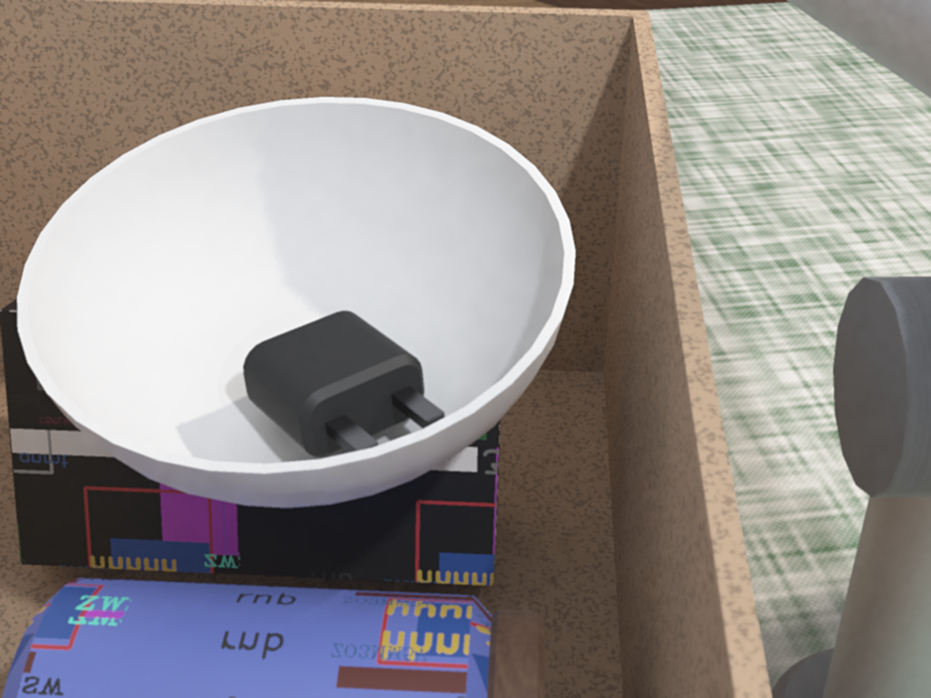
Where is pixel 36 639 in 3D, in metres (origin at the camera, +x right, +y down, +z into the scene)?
(-0.111, 0.076, 0.346)

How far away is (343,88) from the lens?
0.534 metres

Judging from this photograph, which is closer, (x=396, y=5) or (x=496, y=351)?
(x=496, y=351)

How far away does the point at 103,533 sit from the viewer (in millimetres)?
467

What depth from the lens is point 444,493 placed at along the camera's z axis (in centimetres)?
45.6

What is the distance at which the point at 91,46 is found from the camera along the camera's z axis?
1.739 ft

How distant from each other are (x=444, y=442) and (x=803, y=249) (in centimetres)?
41.8

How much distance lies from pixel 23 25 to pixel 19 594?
0.222 metres

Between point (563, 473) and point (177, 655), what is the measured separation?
234 mm

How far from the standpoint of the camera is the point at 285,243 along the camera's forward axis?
44.7cm

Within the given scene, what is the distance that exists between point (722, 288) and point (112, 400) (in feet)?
1.212

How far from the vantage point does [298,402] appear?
369 millimetres

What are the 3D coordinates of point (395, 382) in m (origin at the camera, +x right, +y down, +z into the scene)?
(-0.020, 0.010, 0.381)

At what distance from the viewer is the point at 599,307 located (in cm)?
58.5

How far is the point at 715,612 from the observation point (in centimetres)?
25.5

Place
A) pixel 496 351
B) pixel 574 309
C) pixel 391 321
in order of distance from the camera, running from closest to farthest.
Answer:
1. pixel 496 351
2. pixel 391 321
3. pixel 574 309

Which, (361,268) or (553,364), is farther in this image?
(553,364)
